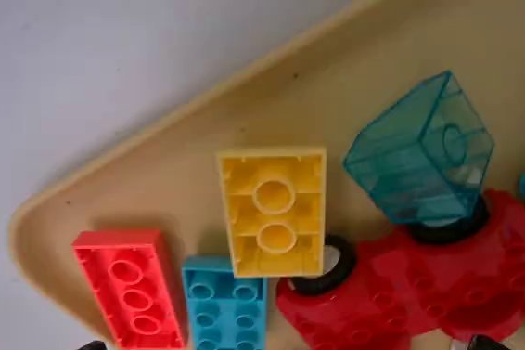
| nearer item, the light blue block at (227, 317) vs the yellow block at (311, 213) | the yellow block |
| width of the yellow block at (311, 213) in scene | 1.3 inches |
